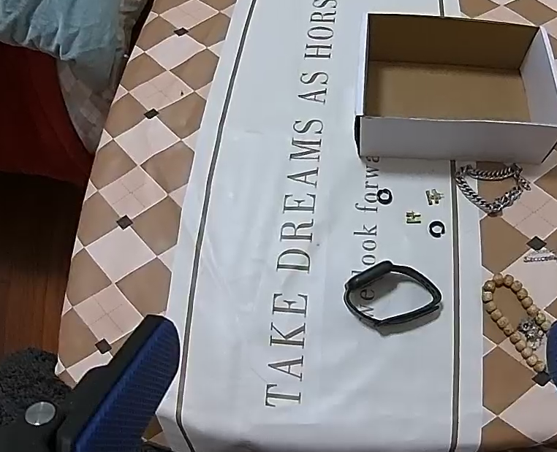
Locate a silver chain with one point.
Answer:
[492,185]

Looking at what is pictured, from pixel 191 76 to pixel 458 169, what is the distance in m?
0.300

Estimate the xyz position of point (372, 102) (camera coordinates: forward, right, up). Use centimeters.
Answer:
(42.3, 9.1, 12.1)

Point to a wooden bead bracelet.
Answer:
(517, 324)

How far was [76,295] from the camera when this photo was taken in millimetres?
408

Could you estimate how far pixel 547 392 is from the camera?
1.011 ft

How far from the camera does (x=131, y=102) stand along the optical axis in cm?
47.4

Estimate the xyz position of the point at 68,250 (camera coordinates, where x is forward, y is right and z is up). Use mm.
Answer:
(932, -475, -62)

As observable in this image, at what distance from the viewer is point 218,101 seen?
0.455 meters

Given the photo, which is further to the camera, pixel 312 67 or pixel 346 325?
pixel 312 67

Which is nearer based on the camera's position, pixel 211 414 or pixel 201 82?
pixel 211 414

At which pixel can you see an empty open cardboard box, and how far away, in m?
[458,87], 0.413 m

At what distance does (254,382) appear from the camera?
1.169 feet

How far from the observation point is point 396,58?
1.418 feet

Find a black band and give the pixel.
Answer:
(390,296)

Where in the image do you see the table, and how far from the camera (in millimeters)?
(224, 158), 430 millimeters

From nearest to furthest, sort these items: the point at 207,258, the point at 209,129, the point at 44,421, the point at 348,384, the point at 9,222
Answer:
the point at 44,421 → the point at 348,384 → the point at 207,258 → the point at 209,129 → the point at 9,222

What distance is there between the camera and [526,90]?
15.38 inches

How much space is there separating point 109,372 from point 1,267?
1.077m

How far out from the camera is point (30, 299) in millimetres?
911

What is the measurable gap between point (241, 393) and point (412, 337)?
0.148 meters

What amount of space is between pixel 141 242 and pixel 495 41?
0.397 m
